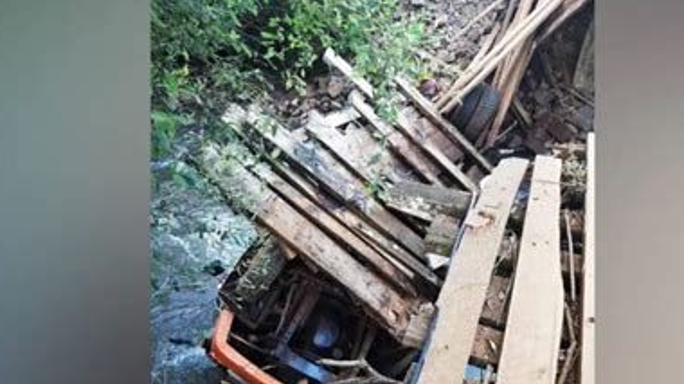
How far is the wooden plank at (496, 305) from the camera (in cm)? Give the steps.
Edges: (503, 276), (491, 326)
Physical size ≈ 12.5 cm
Apparent size = sqrt((503 - 491)^2 + (326 - 276)^2) = 51 px
Focal length ≈ 640 px
Depth = focal length * physical size / apparent size = 640 * 12.5 / 51 = 156.9 cm
